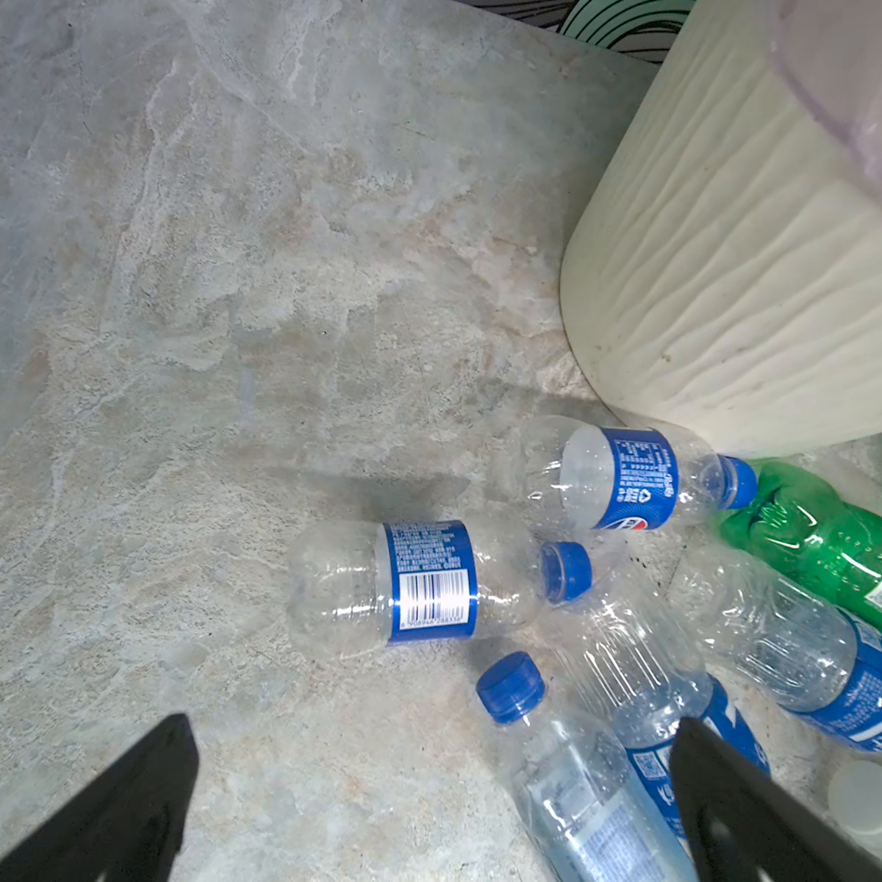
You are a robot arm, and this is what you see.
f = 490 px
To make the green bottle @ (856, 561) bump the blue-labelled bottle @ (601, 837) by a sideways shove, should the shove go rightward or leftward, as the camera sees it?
Leftward.

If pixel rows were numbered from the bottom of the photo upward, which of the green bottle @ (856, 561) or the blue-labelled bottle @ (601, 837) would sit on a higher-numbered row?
The green bottle.

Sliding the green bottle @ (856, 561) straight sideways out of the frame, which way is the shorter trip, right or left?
Right.

